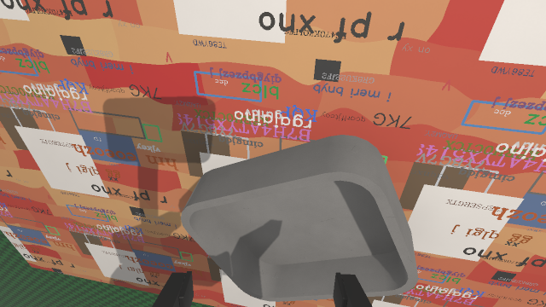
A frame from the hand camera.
<question>In this photo, does the tray at 304,222 lie less than 10cm from the point the shot was taken from?
a: No
b: Yes</question>
<answer>a</answer>
<question>Is the surface at 328,113 nearer than 40cm to the camera or not?
a: No
b: Yes</question>
<answer>b</answer>
<question>Which is farther away in this picture, the surface at 297,20 or the surface at 102,37?
a: the surface at 102,37
b: the surface at 297,20</question>
<answer>a</answer>
<question>the depth at the surface at 41,72?
a: 36.3cm
b: 23.1cm
c: 57.1cm
d: 14.7cm</question>
<answer>b</answer>
<question>How far back from the lens is the surface at 62,93?
a: 23.9cm
b: 15.9cm</question>
<answer>a</answer>
<question>Please report the distance between the lens and the surface at 194,34.
a: 36.3cm
b: 19.0cm
c: 69.4cm
d: 9.9cm</question>
<answer>b</answer>
<question>What's the range from the camera to the surface at 287,192?
a: 12.2cm
b: 25.3cm</question>
<answer>b</answer>
<question>Roughly how far is the surface at 62,93 from the tray at 304,222 in the actual scene?
a: 9.8cm
b: 2.1cm
c: 21.1cm
d: 4.5cm</question>
<answer>c</answer>
